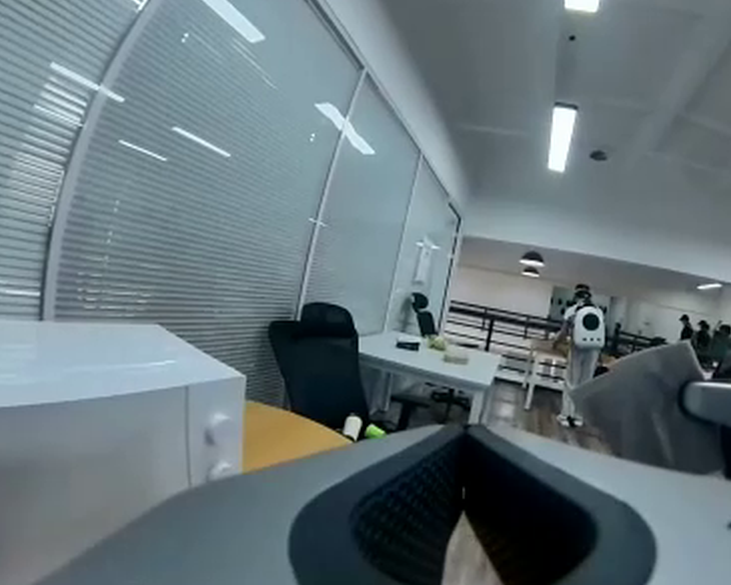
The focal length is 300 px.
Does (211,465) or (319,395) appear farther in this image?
(319,395)

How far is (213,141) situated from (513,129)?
11.103 ft

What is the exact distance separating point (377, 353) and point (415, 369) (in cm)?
27.9

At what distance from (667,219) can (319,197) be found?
4550 millimetres

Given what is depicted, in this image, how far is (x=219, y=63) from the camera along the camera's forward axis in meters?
0.921

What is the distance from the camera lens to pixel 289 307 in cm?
156.1

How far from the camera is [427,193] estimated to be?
2.825 metres

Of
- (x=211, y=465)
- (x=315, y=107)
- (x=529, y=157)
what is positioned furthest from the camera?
(x=529, y=157)

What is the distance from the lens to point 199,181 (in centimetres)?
102.2

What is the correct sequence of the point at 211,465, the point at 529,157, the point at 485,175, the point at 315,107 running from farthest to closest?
the point at 485,175
the point at 529,157
the point at 315,107
the point at 211,465

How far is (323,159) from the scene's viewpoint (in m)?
1.534

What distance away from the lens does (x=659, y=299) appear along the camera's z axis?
360.0 cm

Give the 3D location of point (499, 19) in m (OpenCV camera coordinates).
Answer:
(0.950, -2.311, 1.806)

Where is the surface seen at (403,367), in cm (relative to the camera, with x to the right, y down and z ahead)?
(19.7, 41.3, 163.4)

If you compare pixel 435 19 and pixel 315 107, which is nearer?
pixel 315 107

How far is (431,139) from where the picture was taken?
8.528 feet

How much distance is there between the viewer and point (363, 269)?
2.100 meters

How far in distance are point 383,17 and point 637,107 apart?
9.129ft

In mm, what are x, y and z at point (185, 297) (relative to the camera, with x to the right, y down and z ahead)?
(-648, 20, 1078)

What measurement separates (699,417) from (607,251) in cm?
444.5

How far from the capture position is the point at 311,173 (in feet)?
4.869

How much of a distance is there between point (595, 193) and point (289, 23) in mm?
4225

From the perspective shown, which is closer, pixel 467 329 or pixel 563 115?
pixel 563 115
